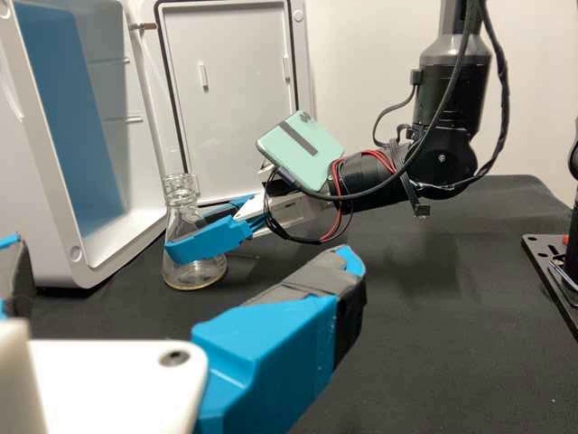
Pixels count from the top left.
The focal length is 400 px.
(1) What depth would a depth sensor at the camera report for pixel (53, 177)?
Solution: Around 41.6 centimetres
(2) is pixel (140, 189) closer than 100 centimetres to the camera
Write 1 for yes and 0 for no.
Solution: 1
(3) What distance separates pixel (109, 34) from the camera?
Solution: Around 56.7 centimetres
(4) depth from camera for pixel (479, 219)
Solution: Around 57.2 centimetres
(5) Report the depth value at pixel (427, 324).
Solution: Around 36.4 centimetres
